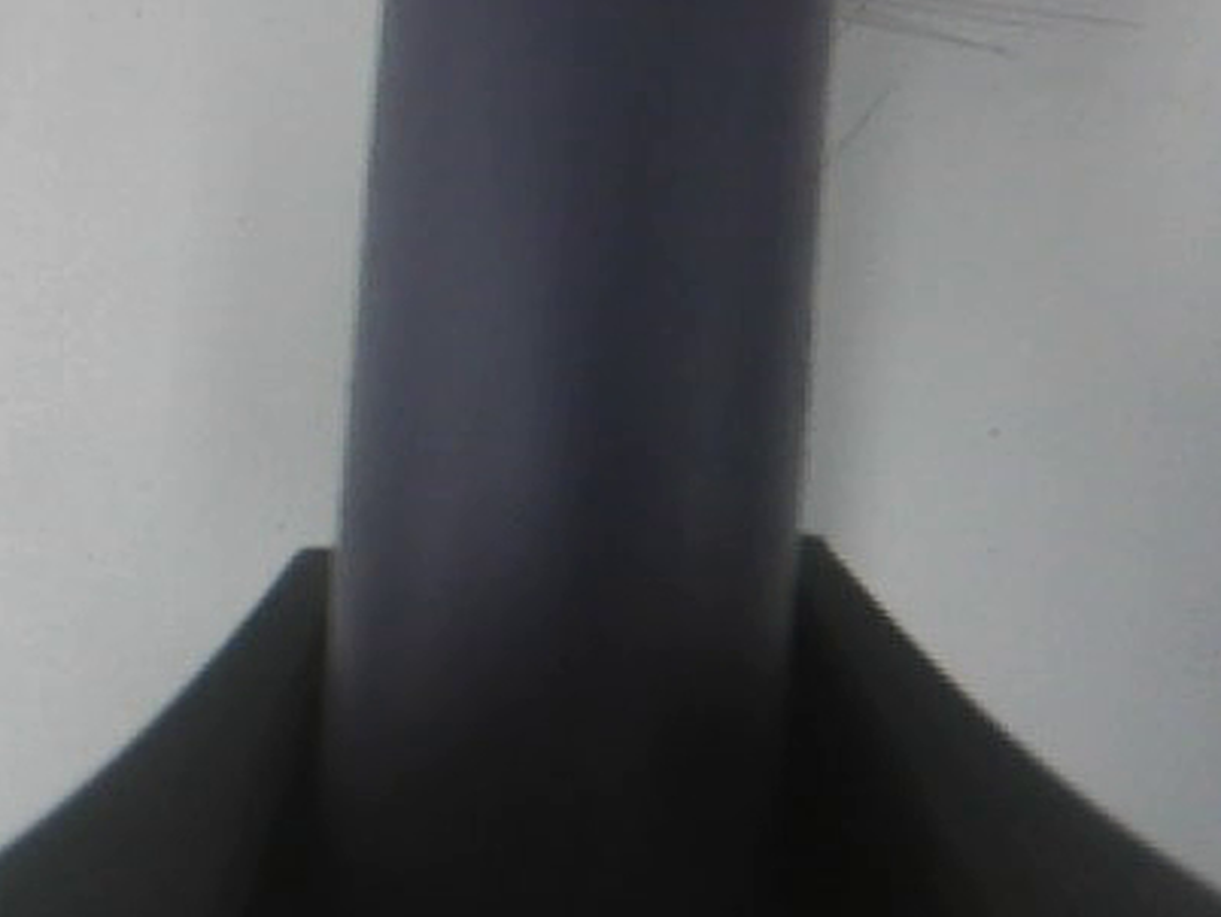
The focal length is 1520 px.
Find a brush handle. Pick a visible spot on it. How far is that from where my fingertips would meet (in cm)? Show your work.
Where the fingertips would meet: pixel (553, 652), depth: about 12.0 cm
Brush handle: pixel (596, 192), depth: about 9.3 cm
Forward = object depth - fingertip depth = 9.3 - 12.0 = -2.7 cm
Right of the fingertips: about 0.3 cm
Down from the fingertips: about -3.5 cm
Distance = sqrt(forward^2 + right^2 + down^2) = sqrt((-2.7)^2 + 0.3^2 + (-3.5)^2) = 4.4 cm
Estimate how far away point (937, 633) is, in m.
0.226
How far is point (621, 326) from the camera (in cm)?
9.3
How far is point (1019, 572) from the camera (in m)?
0.226
